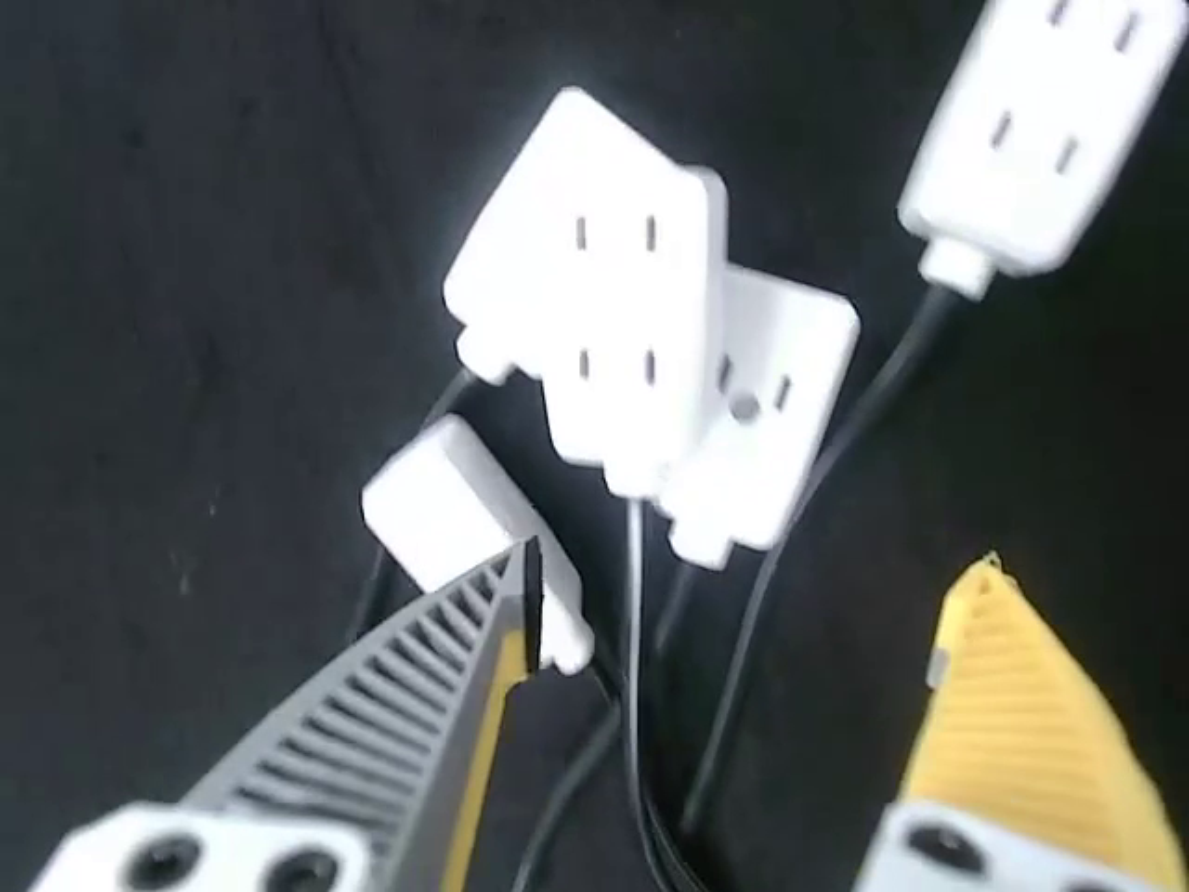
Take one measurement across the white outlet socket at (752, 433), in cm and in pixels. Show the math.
Real size ≈ 5.8 cm
Edges: (713, 567), (797, 285)
Size in the image = √((797 − 713)² + (567 − 285)²) = 294 px
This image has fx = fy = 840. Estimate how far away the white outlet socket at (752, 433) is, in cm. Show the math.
Distance from the camera = focal length × real size / size in the image = 840 × 5.8 / 294 = 16.6 cm
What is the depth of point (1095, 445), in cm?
17.4
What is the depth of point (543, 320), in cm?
16.0
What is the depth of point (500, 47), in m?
0.181
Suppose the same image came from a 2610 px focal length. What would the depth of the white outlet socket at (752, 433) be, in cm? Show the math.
Distance from the camera = focal length × real size / size in the image = 2610 × 5.8 / 294 = 51.5 cm
